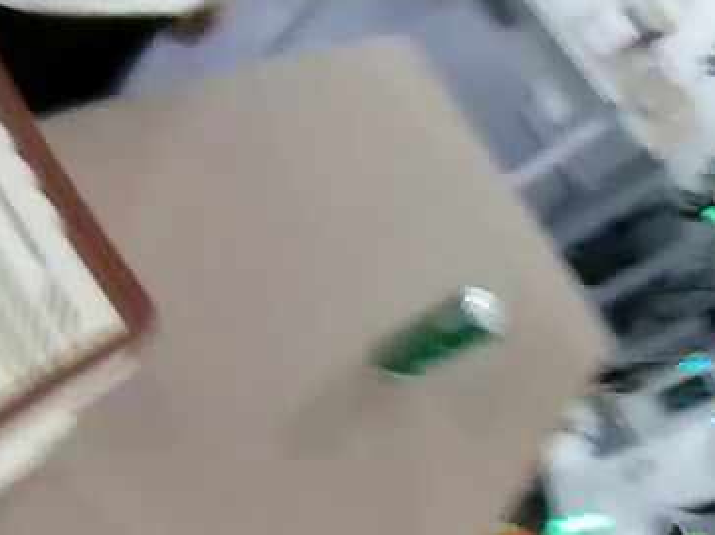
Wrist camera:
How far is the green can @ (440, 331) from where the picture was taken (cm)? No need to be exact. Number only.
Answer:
67
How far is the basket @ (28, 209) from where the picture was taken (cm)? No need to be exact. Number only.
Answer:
32
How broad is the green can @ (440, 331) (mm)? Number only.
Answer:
49
